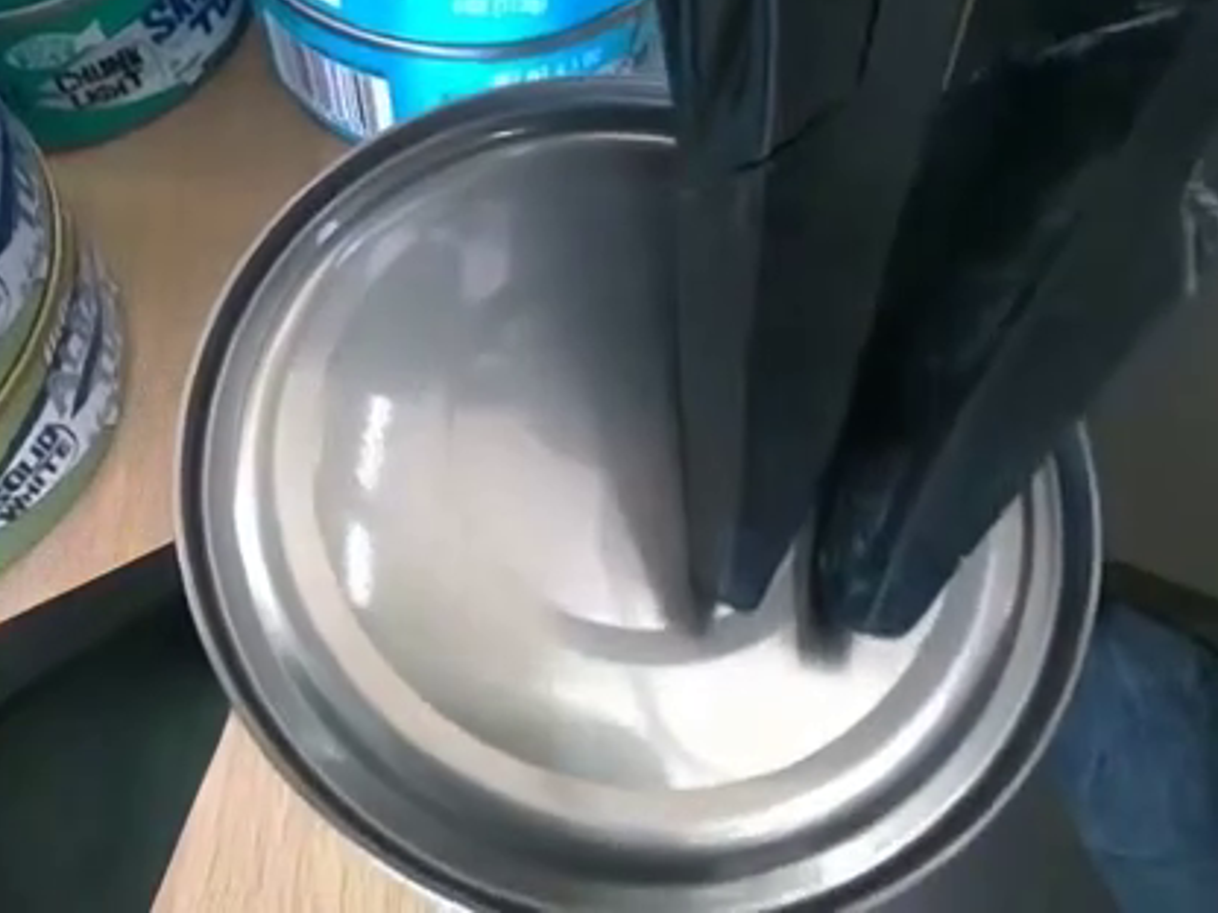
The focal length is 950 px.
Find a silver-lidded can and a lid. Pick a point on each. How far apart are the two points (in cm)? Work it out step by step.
Silver-lidded can: at (437, 534), depth ≈ 10.8 cm
Lid: at (584, 651), depth ≈ 10.5 cm
Gap in the image plane ≈ 2.1 cm
Depth gap = 10.8 - 10.5 = 0.3 cm
Straight-line distance = √(gap in the image plane² + depth gap²) = √(2.1² + 0.3²) = 2.1 cm
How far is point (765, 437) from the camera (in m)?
0.094
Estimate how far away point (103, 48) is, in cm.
16.3
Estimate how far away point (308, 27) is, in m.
0.157
